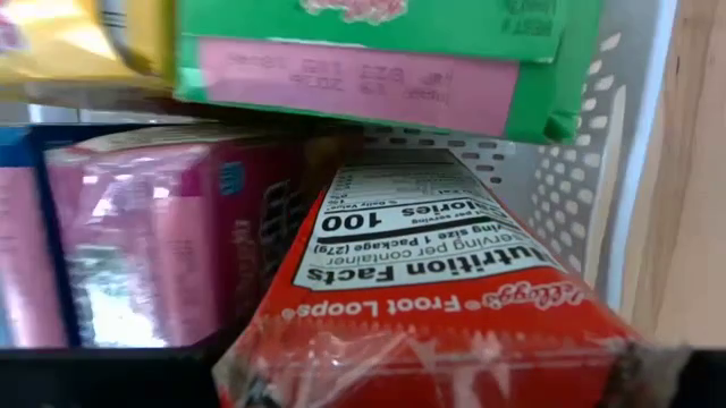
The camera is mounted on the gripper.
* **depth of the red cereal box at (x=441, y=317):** 2 inches
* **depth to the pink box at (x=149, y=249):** 3 inches
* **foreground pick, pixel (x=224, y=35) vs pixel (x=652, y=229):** Pixel (x=224, y=35)
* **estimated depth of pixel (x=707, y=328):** 7 inches
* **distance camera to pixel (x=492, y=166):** 7 inches
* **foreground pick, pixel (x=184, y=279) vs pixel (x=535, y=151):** Pixel (x=184, y=279)
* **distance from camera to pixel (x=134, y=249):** 3 inches
